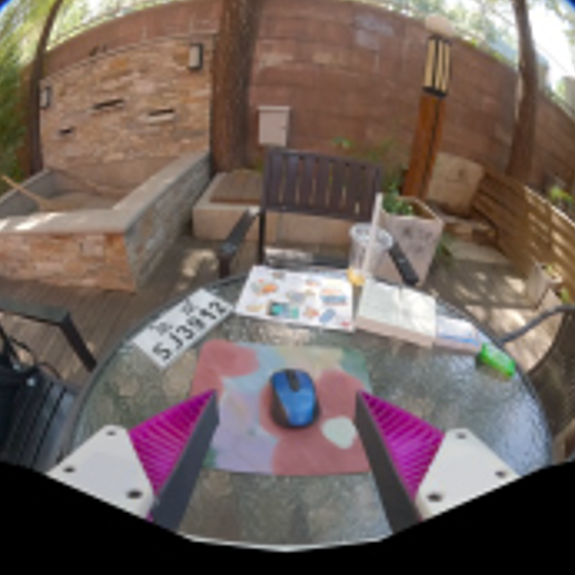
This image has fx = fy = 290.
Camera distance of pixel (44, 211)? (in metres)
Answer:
2.367 m.
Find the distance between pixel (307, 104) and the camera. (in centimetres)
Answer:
271.8 cm.
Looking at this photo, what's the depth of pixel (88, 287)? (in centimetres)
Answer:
154.2 cm.
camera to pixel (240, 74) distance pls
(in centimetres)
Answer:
233.5 cm.
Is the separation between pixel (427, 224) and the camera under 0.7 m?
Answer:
No.
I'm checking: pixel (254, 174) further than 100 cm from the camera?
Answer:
Yes.
